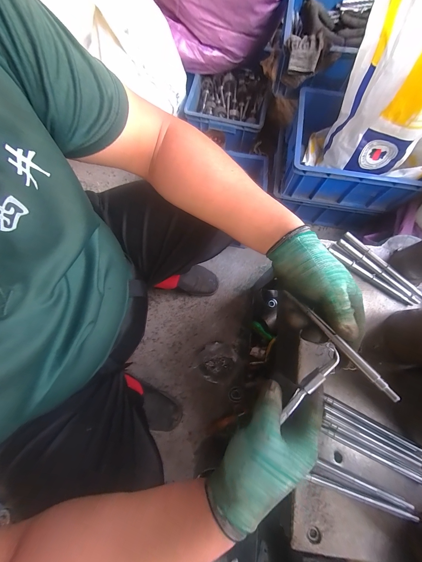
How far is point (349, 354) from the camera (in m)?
0.264
